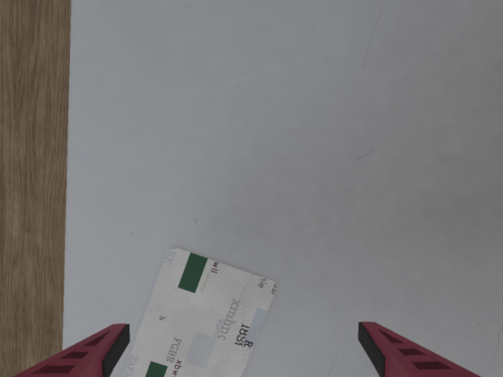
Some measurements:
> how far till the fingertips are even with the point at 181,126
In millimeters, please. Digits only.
50
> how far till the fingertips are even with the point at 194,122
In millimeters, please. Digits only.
50
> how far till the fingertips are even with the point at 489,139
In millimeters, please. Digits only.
54
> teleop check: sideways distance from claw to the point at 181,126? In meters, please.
left: 0.028
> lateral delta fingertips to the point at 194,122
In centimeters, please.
left: 2.2
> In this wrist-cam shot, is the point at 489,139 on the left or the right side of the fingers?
right
